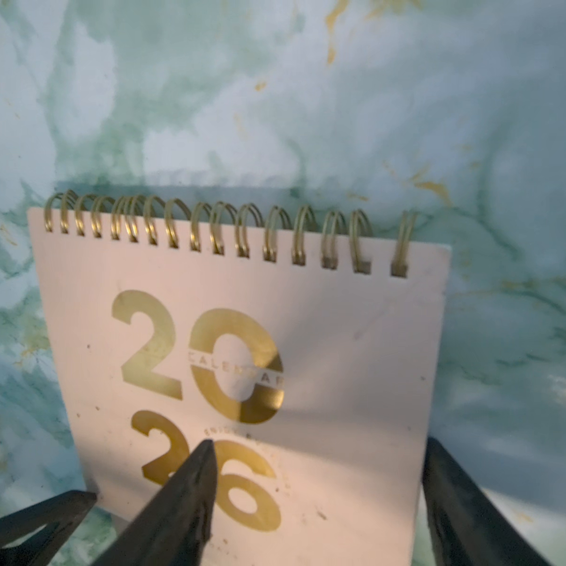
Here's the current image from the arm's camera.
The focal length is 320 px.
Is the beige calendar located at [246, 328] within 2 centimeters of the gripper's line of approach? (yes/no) No.
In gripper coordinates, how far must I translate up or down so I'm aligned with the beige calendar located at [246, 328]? 3.2 centimeters up.
